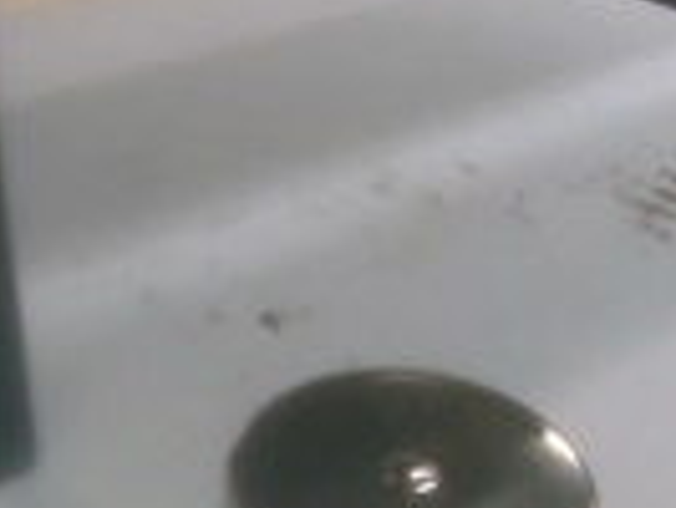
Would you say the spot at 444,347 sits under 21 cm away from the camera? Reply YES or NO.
NO
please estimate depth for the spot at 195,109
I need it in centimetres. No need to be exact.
about 38 cm
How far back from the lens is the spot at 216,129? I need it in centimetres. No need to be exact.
about 37 cm
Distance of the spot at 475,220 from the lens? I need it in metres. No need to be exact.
about 0.32 m
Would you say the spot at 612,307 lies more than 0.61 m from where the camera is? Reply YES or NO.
NO
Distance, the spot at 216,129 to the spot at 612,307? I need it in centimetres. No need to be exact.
about 14 cm
